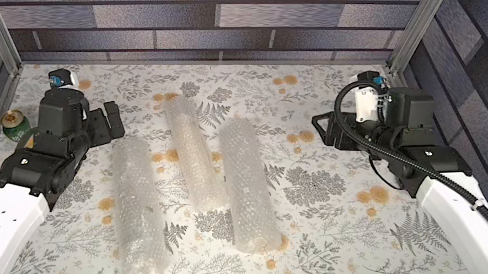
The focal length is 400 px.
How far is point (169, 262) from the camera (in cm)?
86.1
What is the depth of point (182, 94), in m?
1.159
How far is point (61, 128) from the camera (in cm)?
57.1
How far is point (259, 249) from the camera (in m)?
0.860
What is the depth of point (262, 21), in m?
1.160
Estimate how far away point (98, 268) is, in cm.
84.8
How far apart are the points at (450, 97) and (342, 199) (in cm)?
40.3
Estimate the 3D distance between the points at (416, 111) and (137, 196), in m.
0.558
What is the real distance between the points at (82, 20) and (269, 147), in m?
0.639
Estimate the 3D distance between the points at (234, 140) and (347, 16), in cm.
52.3
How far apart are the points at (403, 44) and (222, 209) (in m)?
0.748
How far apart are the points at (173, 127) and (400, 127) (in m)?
0.548
